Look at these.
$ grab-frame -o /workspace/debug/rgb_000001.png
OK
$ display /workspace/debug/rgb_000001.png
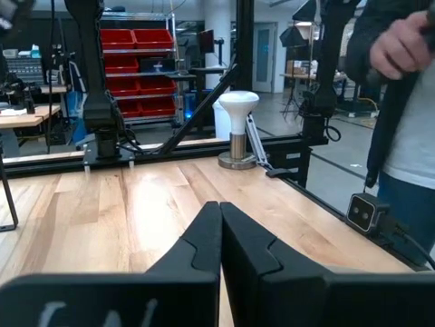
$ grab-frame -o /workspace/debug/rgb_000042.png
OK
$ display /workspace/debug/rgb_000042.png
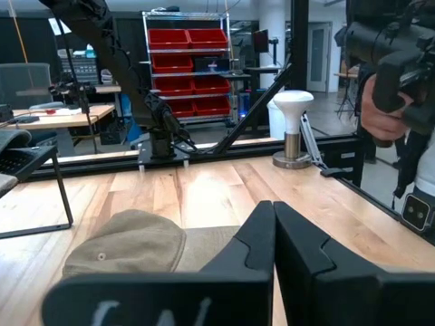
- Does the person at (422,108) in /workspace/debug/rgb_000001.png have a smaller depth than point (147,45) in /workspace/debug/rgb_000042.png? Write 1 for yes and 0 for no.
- 1
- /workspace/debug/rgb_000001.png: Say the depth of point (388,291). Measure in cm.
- 3.6 cm
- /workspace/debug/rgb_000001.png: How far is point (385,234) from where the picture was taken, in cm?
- 42.5 cm
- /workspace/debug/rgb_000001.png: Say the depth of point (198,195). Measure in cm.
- 57.9 cm
